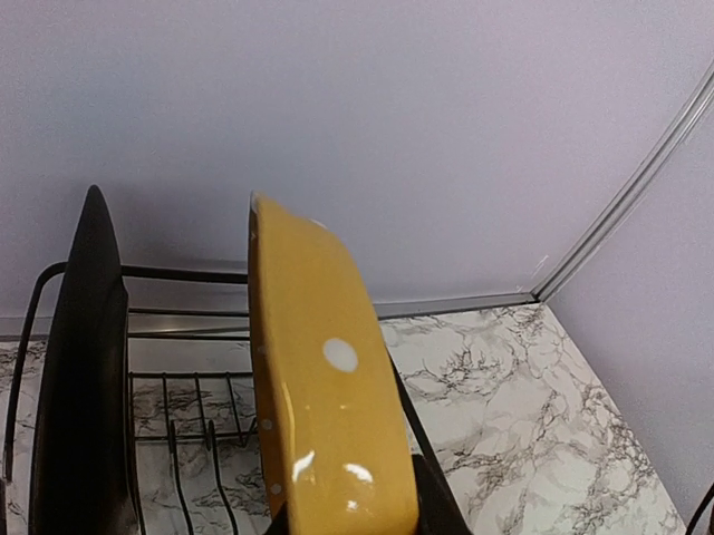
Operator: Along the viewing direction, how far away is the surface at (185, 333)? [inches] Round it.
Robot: 13 inches.
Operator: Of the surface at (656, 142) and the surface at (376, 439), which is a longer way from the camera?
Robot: The surface at (656, 142).
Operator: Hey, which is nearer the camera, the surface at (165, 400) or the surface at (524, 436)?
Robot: The surface at (165, 400).
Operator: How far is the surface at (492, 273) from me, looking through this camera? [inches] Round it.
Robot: 24 inches.
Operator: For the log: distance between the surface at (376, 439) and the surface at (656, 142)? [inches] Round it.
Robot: 30 inches.
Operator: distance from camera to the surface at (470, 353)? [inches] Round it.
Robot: 20 inches.
